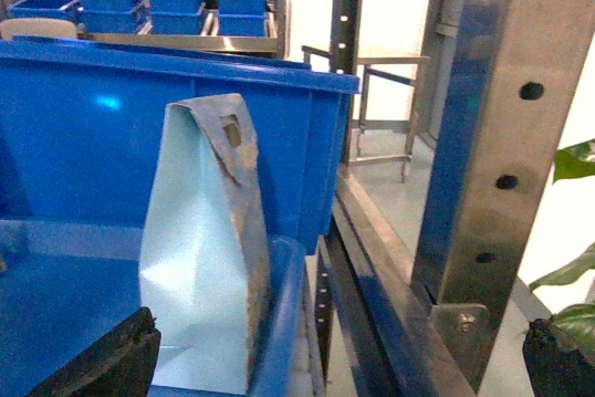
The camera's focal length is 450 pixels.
Tell me the sideways distance I'd have to cover to line up with the big blue bin at <28, 85>. No need to be exact. Left: 243 millimetres.
How far to go forward till I'm level with the big blue bin at <28, 85>? No need to be exact. Around 299 millimetres.
